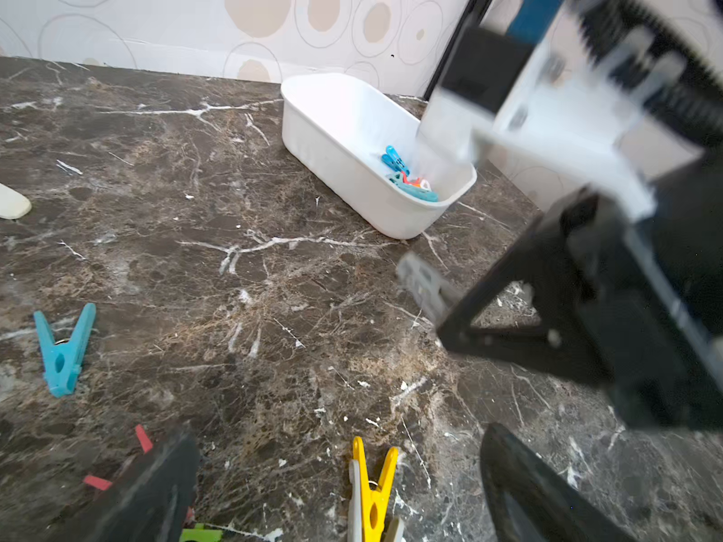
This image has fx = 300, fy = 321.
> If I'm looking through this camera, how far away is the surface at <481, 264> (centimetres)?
The camera is 39.8 centimetres from the surface at <481, 264>.
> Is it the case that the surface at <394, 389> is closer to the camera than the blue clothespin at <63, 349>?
No.
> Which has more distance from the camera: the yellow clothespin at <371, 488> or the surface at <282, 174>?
The farther one is the surface at <282, 174>.
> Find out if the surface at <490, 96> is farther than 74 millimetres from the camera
Yes.
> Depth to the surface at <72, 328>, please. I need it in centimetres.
18.8 centimetres.
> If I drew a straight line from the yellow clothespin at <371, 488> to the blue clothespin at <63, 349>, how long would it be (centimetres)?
They're about 21.0 centimetres apart.
